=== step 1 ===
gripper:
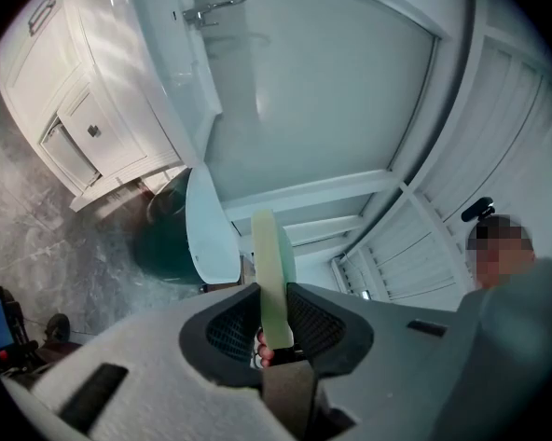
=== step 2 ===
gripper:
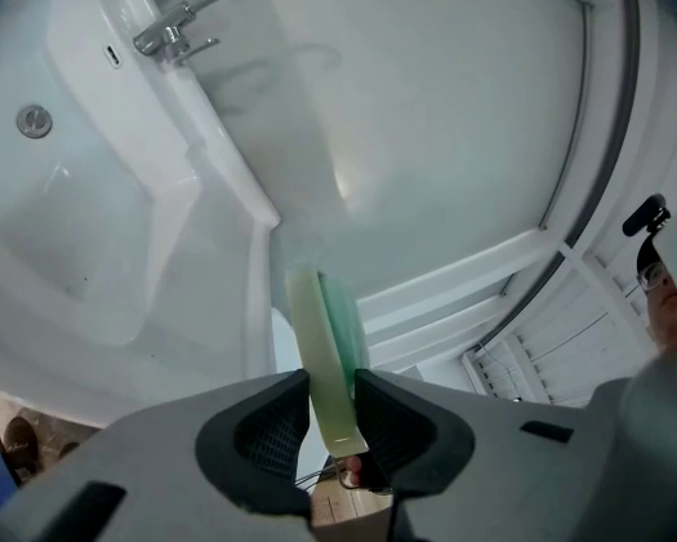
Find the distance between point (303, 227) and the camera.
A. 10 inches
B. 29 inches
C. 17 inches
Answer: B.
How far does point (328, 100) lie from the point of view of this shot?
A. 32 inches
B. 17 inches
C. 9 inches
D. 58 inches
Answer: B.
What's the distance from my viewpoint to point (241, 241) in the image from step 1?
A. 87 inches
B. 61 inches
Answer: A.
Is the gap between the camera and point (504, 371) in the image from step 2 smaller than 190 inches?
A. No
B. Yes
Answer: B.
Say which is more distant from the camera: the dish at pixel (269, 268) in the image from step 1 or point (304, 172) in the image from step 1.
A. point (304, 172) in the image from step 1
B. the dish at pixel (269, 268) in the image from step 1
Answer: A.
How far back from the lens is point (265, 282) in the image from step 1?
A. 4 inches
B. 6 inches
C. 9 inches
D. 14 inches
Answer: A.
